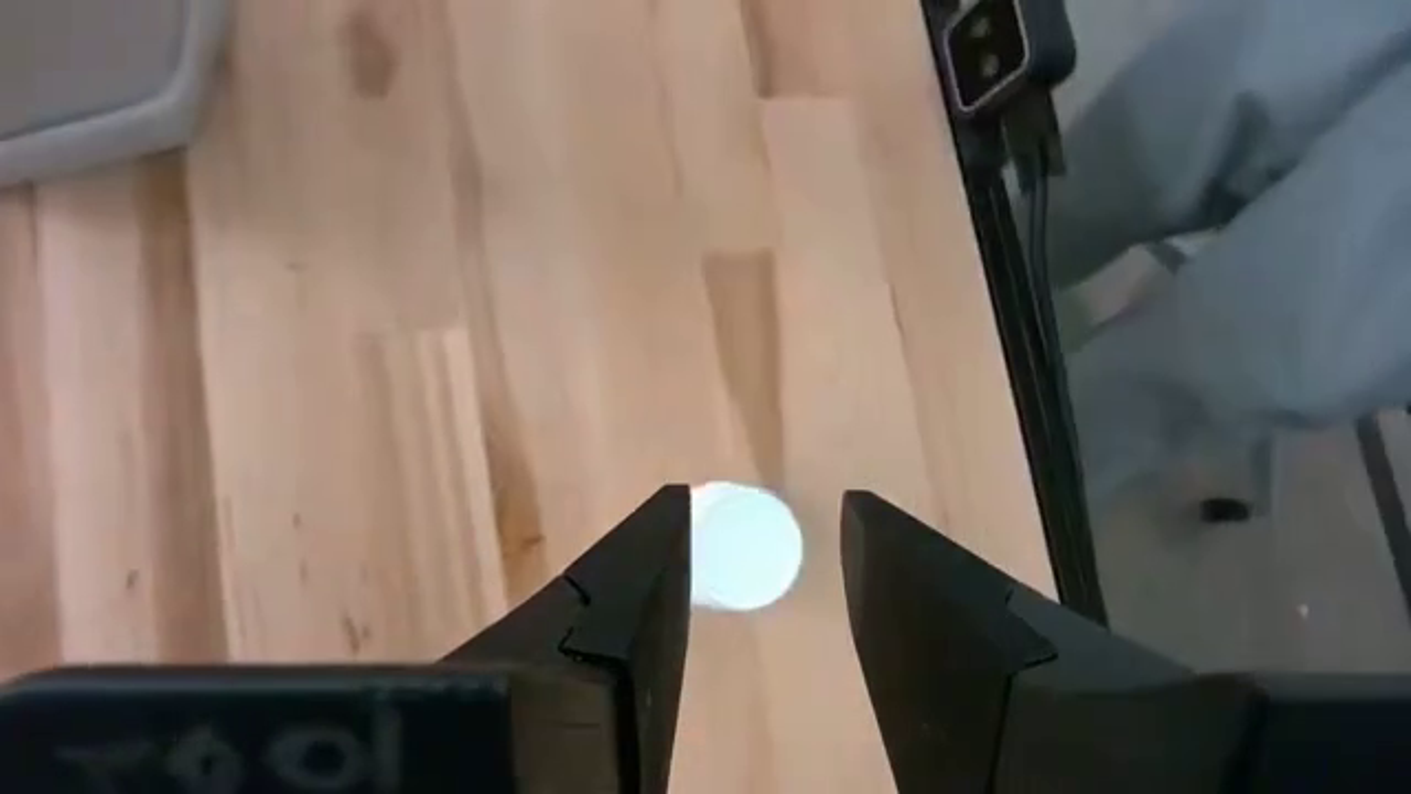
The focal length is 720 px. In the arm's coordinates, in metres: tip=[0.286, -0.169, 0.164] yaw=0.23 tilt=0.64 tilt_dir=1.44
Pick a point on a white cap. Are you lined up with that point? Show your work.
White cap: pixel (739, 548)
Where the gripper would land, going straight down: (623, 560)
Offset right in the picture ≈ 0.027 m
Offset up in the picture ≈ 0.002 m
Picture right, in the arm's axes = (cos(yaw), sin(yaw)) = (cos(0.23), sin(0.23)) = (0.974, 0.228)
Picture up, in the arm's axes = (-sin(yaw), cos(yaw)) = (-0.228, 0.974)
Move = offset right × picture right + offset up × picture up = 0.027 × (0.974, 0.228) + 0.002 × (-0.228, 0.974) = (0.026, 0.008) m
Goal = tip + move = (0.286, -0.169) + (0.026, 0.008) = (0.312, -0.161) m
Length of the move = √(0.026² + 0.008²) = 0.027 m
Lined up (within 0.02 m)? 0.027 ≥ 0.02, so no
